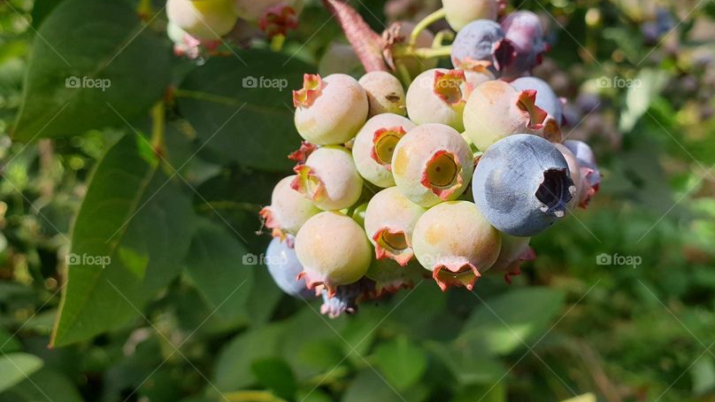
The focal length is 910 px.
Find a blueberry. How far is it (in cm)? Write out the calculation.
Position in the image: (523, 185)
Edges: (484, 152), (561, 218)
Span in pixels = sqrt((561 - 484)**2 + (218 - 152)**2) = 101 px
Physical span ~ 1.5 cm
Depth = focal length * physical span / span in pixels = 910 * 1.5 / 101 = 13.5 cm
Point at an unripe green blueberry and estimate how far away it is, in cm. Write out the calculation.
Position in the image: (456, 243)
Edges: (427, 210), (480, 274)
Span in pixels = sqrt((480 - 427)**2 + (274 - 210)**2) = 83 px
Physical span ~ 1.2 cm
Depth = focal length * physical span / span in pixels = 910 * 1.2 / 83 = 13.2 cm
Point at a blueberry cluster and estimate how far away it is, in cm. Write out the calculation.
Position in the image: (428, 166)
Edges: (277, 280), (542, 81)
Span in pixels = sqrt((542 - 277)**2 + (280 - 81)**2) = 331 px
Physical span ~ 5.3 cm
Depth = focal length * physical span / span in pixels = 910 * 5.3 / 331 = 14.6 cm
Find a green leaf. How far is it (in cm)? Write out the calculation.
Position in the image: (122, 243)
Edges: (87, 337), (154, 162)
Span in pixels = sqrt((154 - 87)**2 + (337 - 162)**2) = 187 px
Physical span ~ 3.8 cm
Depth = focal length * physical span / span in pixels = 910 * 3.8 / 187 = 18.5 cm
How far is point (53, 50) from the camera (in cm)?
18.1
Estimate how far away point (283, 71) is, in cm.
19.7
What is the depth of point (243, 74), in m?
0.20
